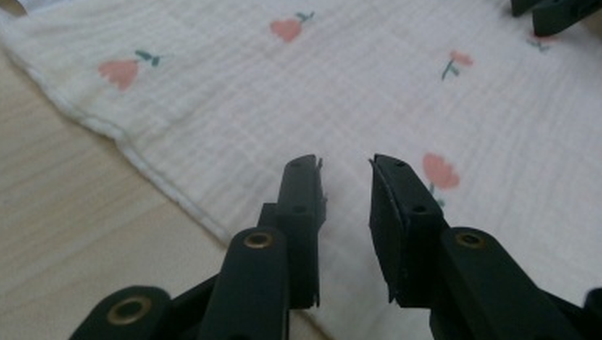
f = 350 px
distance from the point at column 451, row 147 to the point at column 170, row 197 (centimetres)	12.3
the point at column 557, row 107 to the point at column 220, row 129 straight line (centimetres)	18.7
far object the point at column 170, row 197 vs the point at column 392, row 100	point at column 392, row 100
d(the point at column 392, row 100, the point at column 549, row 176) (centimetres)	8.3
the point at column 557, row 107-the point at column 451, row 147 closer to camera	point at column 451, row 147
lens-to-point at column 220, row 129 distance (centimetres)	14.1
